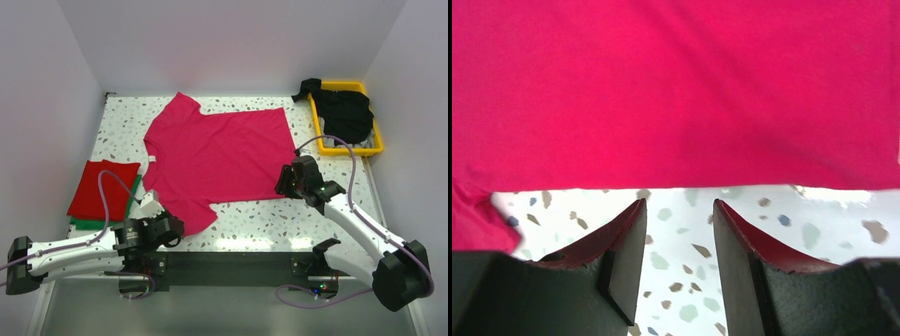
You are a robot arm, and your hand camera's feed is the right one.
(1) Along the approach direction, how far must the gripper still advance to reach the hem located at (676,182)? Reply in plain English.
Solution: 5.8 centimeters more.
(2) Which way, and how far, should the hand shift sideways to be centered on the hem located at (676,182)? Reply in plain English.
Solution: 0.3 centimeters left to line up with the hem located at (676,182).
